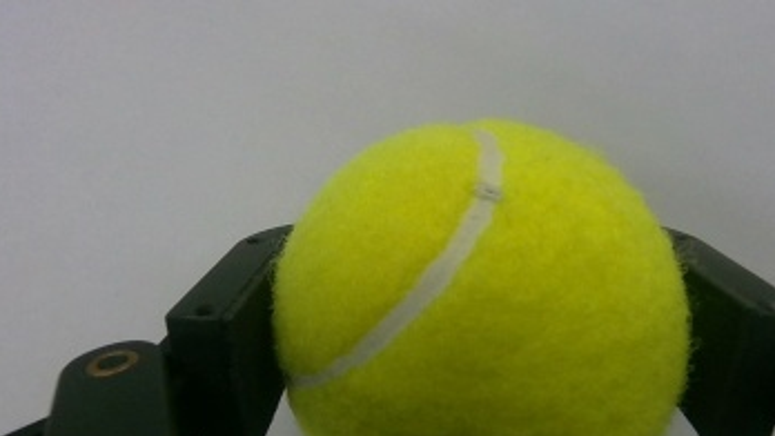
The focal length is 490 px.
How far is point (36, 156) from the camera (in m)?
0.171
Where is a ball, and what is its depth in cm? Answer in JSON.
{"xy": [479, 314], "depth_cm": 6.2}
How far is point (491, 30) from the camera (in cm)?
16.1
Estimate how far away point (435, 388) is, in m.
0.063
